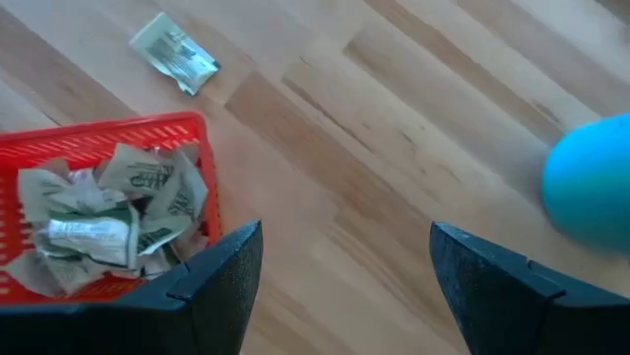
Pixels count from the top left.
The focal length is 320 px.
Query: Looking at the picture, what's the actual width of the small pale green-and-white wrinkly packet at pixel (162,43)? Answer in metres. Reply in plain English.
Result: The estimated width of the small pale green-and-white wrinkly packet at pixel (162,43) is 0.034 m.
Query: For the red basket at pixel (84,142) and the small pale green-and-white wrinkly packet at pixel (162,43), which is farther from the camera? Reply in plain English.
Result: From the camera's viewpoint, the farther of the red basket at pixel (84,142) and the small pale green-and-white wrinkly packet at pixel (162,43) is the small pale green-and-white wrinkly packet.
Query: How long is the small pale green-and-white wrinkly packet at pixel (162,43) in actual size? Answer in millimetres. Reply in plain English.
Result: The object referred to as the small pale green-and-white wrinkly packet at pixel (162,43) is roughly 64 mm long.
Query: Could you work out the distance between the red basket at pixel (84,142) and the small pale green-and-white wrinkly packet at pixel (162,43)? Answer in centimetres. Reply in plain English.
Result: The 3D distance between the red basket at pixel (84,142) and the small pale green-and-white wrinkly packet at pixel (162,43) comes to 9.7 cm.
